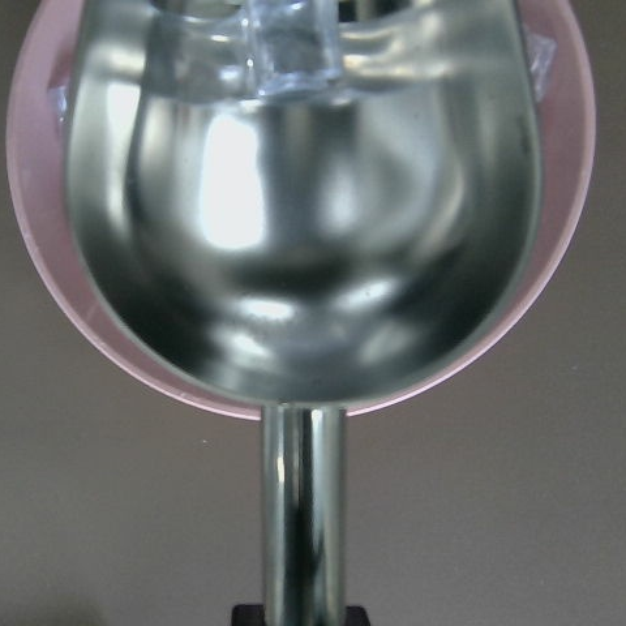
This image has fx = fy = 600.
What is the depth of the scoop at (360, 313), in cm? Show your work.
Real size ~ 8.0 cm
Opposite edges: (110, 313), (498, 313)
Size in pixels = 498 - 110 = 388 px
Distance from the camera = focal length * real size / size in pixels = 600 * 8.0 / 388 = 12.4 cm
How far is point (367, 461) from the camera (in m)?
0.289
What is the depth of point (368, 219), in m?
0.132
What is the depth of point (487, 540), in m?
0.282
